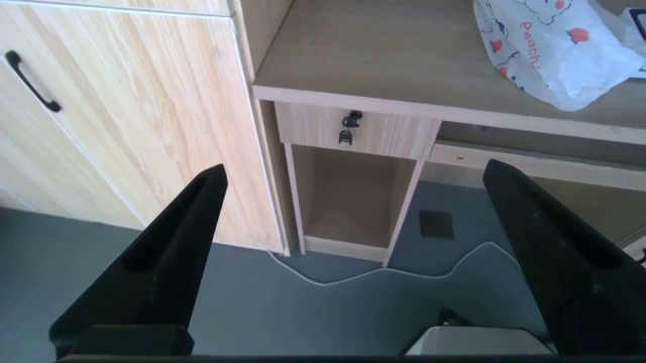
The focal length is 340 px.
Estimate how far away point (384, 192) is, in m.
1.147
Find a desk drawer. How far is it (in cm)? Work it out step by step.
Pixel: (389, 135)
Edges: (279, 124), (433, 139)
Size in the image = √((433 − 279)² + (139 − 124)²) = 155 px
Actual size ≈ 29.4 cm
Distance = focal length × actual size / size in the image = 340 × 29.4 / 155 = 64.5 cm
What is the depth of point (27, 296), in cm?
103.1
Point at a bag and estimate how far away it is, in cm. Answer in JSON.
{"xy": [557, 51], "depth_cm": 48.5}
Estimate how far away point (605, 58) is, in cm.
46.1
